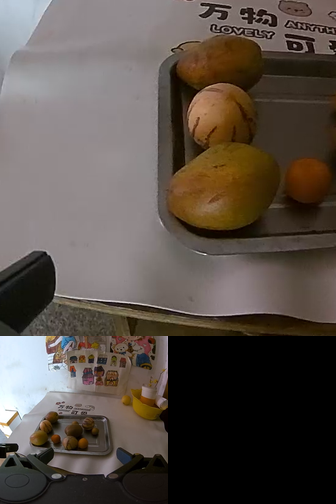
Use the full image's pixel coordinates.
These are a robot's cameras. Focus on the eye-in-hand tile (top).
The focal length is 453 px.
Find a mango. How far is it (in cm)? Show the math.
Location: (223, 188)
Opposite edges: (171, 178), (275, 194)
Span in pixels = √((275 − 171)² + (194 − 178)²) = 105 px
Real span ≈ 6.7 cm
Distance = focal length × real span ÷ span in pixels = 453 × 6.7 ÷ 105 = 28.9 cm
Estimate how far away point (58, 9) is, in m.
0.468
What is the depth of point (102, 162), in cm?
33.5
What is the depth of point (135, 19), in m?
0.459
